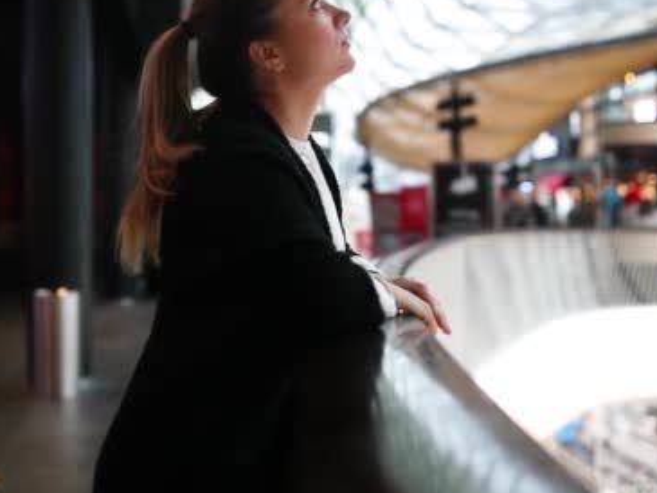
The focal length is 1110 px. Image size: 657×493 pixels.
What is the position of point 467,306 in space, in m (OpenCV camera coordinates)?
(2.24, 0.97, 17.91)

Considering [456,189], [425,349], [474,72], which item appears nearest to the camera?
[425,349]

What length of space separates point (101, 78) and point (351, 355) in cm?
2897

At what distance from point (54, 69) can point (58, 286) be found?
2750 mm

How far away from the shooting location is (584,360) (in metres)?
29.3

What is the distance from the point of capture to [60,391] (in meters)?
12.7

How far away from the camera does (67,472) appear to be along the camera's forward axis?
879 centimetres

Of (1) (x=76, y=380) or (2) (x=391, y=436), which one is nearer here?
(2) (x=391, y=436)

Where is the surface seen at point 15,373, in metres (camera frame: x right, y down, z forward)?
(-4.03, 1.63, 14.37)

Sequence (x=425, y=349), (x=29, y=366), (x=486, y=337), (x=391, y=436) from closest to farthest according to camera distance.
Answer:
(x=391, y=436) < (x=425, y=349) < (x=29, y=366) < (x=486, y=337)

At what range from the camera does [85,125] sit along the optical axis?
570 inches

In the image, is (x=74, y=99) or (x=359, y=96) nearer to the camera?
(x=74, y=99)

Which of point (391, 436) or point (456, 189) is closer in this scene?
point (391, 436)

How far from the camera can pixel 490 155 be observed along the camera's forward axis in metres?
70.6

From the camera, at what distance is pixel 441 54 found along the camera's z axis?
5289cm

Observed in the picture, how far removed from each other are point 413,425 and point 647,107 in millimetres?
47186

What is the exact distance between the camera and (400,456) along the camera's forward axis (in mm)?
1382

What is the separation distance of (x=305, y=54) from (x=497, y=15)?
43.4 m

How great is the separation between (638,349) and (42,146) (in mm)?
21584

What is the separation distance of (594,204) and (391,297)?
5029 centimetres

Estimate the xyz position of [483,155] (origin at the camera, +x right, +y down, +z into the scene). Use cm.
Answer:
(978, -574, 6996)

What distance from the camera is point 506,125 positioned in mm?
61933

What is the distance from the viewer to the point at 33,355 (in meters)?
13.1
